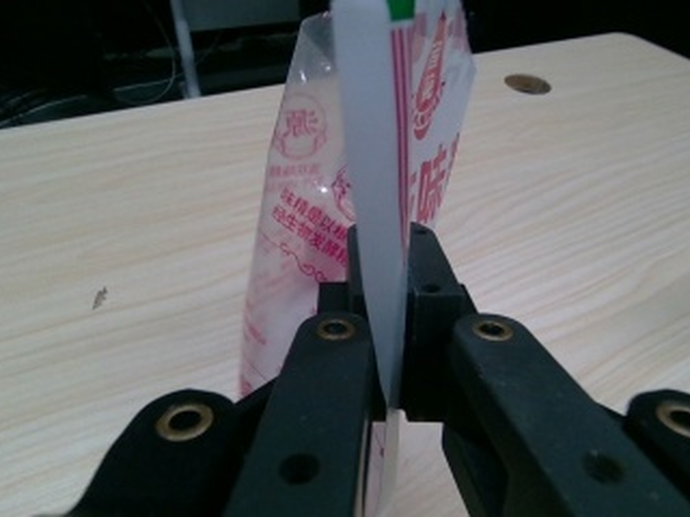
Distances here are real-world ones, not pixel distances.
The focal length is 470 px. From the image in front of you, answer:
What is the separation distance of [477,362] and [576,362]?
0.218 metres

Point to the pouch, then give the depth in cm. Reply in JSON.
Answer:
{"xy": [374, 182], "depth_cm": 6.8}

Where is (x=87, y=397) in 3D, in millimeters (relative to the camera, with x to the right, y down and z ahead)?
(-124, 67, 227)

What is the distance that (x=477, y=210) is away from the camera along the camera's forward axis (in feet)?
1.118

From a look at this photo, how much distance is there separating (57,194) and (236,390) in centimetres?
21.0

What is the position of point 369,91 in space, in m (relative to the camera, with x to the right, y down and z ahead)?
(0.003, -0.022, 0.063)

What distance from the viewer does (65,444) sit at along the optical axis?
211mm

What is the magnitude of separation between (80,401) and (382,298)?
21.0 cm

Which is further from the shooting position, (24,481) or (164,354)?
(164,354)

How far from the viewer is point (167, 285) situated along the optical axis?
27.9 cm

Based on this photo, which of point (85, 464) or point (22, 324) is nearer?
point (85, 464)

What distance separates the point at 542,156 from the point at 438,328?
0.363 meters

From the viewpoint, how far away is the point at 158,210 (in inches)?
12.80

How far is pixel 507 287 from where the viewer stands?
0.947ft

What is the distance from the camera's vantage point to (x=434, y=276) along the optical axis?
0.089 metres

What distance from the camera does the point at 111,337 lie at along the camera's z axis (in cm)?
25.2

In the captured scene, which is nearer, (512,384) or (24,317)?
(512,384)

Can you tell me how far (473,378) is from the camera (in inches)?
2.62
